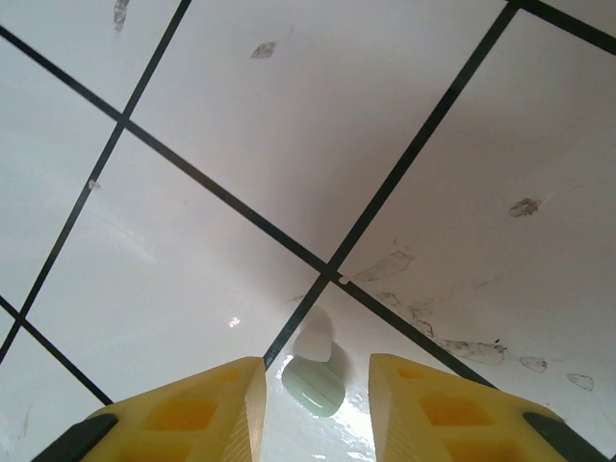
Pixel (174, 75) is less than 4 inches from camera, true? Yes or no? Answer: no
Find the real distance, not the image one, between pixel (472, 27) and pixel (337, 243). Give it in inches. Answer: 3
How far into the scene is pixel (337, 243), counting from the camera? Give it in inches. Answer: 5
